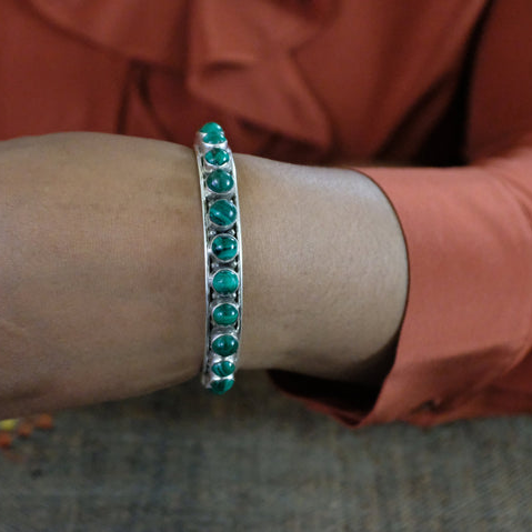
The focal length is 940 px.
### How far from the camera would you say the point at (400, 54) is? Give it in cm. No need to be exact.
27 cm.

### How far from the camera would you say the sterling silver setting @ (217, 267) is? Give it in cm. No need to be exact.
22 cm.

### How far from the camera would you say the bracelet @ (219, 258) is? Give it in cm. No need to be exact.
22 cm.

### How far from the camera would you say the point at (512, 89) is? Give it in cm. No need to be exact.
27 cm.

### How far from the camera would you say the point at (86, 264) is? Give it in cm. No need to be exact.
21 cm.

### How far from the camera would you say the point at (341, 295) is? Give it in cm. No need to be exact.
23 cm.

